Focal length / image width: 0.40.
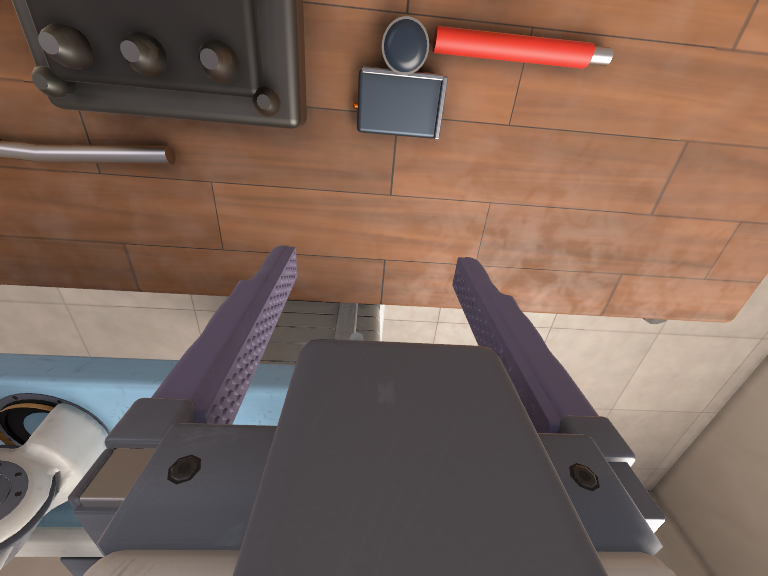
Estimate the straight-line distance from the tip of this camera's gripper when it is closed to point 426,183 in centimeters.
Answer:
27.4

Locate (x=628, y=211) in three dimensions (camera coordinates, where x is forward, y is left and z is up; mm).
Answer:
(434, -324, 101)

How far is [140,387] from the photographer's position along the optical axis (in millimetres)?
382

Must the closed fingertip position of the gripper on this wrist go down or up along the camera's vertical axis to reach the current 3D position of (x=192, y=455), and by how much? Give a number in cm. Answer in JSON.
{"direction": "down", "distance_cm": 3.9}

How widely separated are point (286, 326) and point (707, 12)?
105.1 cm

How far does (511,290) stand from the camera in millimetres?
490

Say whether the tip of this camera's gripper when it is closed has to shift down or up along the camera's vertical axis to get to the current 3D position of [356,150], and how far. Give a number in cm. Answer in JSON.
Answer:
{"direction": "up", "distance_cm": 15.2}

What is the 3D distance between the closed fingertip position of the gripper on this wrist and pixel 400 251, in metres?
0.29

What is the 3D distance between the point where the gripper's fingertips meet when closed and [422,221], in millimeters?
281

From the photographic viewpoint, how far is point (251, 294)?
11.8 centimetres

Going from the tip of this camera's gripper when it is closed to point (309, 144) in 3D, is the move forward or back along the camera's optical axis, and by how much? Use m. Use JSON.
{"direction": "forward", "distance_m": 0.214}

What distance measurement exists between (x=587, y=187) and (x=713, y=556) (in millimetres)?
2778

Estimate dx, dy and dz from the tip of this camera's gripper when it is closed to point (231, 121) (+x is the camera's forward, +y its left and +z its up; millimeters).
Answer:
(158, 148, 155)

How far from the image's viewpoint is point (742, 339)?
1638 mm

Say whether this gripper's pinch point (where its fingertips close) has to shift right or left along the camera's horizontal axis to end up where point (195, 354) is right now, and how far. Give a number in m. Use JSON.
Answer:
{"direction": "left", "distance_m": 0.048}

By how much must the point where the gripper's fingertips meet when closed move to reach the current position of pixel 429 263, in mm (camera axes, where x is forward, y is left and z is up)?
(295, -68, 24)

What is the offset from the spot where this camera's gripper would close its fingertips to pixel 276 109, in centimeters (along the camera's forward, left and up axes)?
(13.3, 9.5, 15.3)

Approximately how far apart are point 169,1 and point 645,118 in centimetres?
48.9

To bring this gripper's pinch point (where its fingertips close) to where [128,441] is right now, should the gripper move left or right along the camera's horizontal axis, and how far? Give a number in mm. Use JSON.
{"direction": "left", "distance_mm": 47}

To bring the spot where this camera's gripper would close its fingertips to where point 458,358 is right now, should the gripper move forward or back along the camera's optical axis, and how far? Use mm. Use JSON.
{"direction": "back", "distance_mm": 120}
